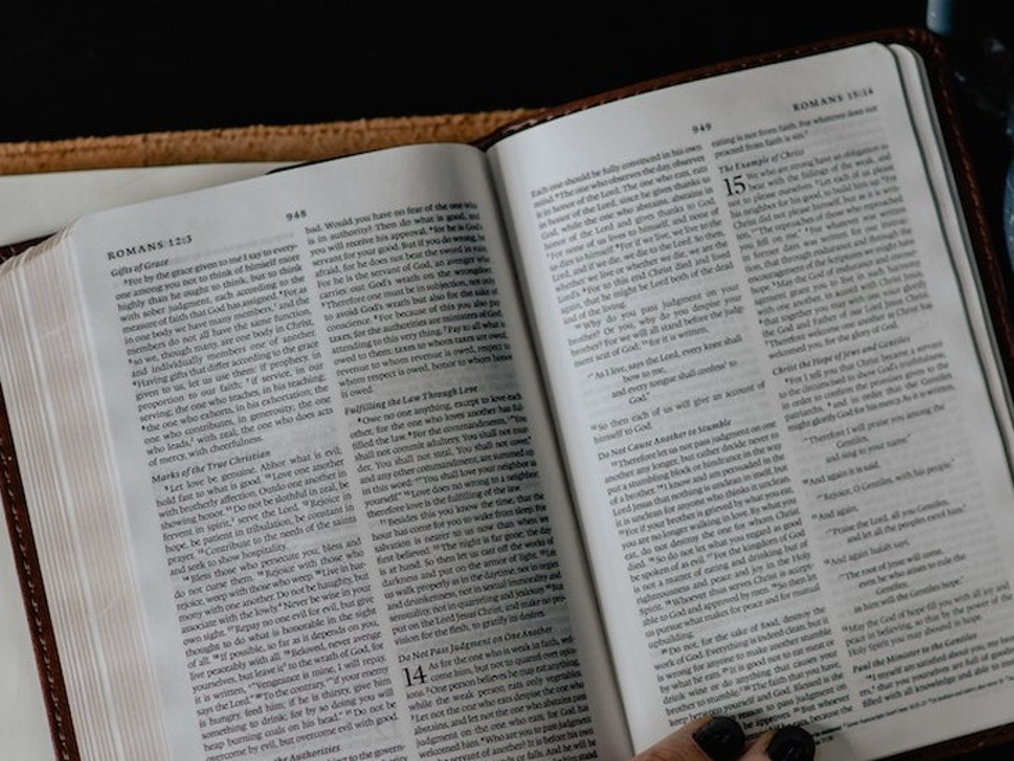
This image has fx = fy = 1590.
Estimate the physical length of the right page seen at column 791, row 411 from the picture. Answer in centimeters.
18cm.
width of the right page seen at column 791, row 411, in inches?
4in.
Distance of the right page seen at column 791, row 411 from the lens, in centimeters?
40cm.
